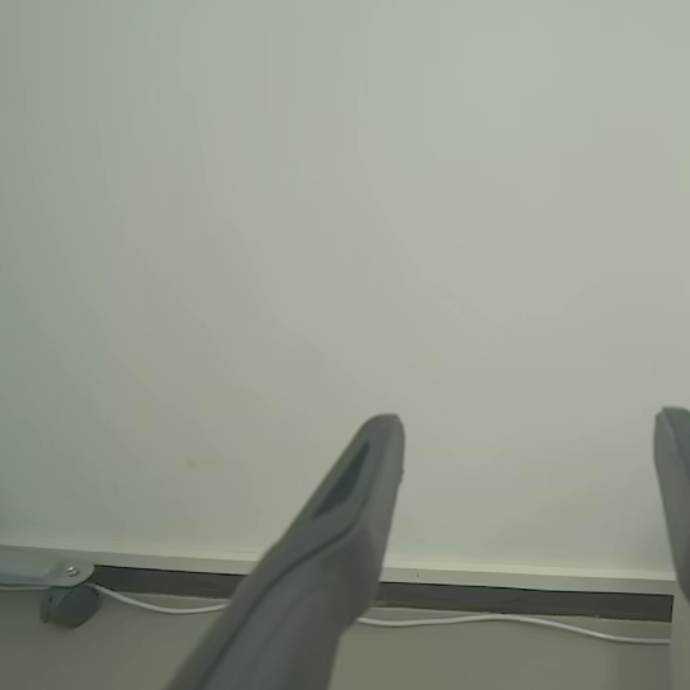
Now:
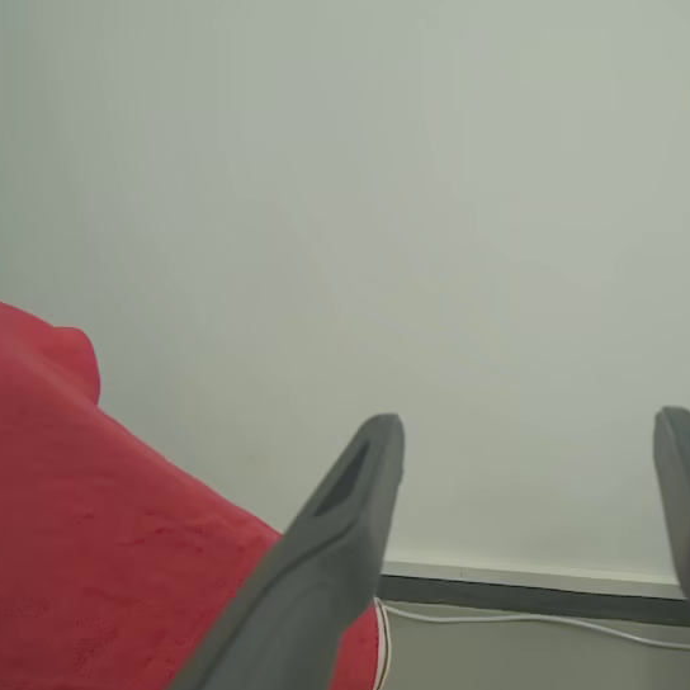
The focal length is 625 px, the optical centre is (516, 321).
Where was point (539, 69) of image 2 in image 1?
[481, 51]
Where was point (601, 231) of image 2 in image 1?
[551, 221]
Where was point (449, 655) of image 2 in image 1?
[407, 660]
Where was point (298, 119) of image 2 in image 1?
[226, 107]
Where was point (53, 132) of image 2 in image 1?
out of view
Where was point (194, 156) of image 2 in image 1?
[116, 147]
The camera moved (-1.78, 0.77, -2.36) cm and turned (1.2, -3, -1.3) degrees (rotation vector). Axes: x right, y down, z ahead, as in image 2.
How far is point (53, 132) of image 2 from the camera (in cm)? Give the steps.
In image 1: out of view, so can't triangulate
Depth ~ 64.5 cm
